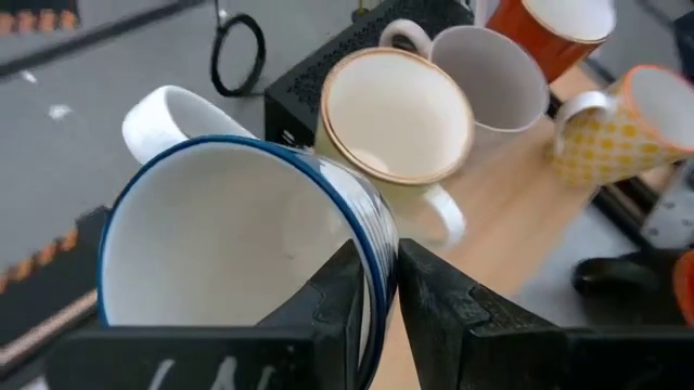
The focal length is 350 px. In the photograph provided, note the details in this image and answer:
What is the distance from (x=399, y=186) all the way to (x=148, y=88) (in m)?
1.378

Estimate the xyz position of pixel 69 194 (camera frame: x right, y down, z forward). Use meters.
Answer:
(-0.871, -0.012, 1.081)

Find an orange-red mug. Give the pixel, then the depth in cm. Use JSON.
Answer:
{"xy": [548, 26], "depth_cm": 27.6}

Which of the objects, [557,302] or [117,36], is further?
[117,36]

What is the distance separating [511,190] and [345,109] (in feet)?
0.739

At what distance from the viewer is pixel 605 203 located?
1.391 feet

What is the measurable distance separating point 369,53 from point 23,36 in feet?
5.363

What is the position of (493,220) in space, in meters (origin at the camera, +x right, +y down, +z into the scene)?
(0.136, 0.021, 0.331)

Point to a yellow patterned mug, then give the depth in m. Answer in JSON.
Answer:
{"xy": [613, 129], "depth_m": 0.293}

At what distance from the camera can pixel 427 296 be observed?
0.077 meters

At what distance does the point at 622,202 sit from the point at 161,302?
0.505 meters

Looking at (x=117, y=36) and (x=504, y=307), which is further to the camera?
(x=117, y=36)

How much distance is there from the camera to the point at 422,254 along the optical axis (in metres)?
0.094

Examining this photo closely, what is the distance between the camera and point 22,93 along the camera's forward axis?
116.4cm

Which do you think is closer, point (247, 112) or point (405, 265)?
point (405, 265)

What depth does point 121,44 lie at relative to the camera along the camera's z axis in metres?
1.315

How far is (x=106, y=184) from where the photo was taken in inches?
43.87

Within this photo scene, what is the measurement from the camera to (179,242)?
4.85 inches

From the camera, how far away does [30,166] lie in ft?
3.563

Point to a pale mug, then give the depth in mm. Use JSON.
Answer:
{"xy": [489, 75], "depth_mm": 289}

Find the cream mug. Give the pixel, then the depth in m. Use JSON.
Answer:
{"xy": [396, 119], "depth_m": 0.205}
